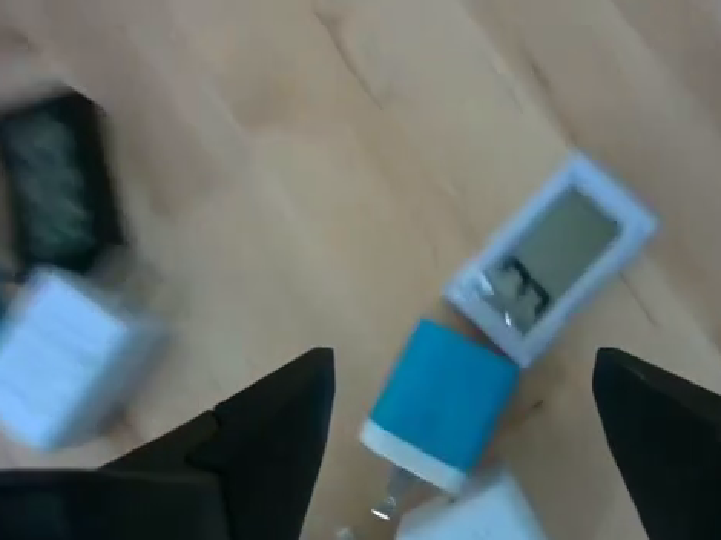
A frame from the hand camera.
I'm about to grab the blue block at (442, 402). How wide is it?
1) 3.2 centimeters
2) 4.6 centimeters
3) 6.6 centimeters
1

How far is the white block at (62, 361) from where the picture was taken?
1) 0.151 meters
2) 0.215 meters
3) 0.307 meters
1

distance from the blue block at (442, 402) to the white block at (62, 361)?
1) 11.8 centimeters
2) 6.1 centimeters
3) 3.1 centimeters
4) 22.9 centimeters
1

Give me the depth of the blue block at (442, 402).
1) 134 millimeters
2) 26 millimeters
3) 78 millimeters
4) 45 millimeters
1

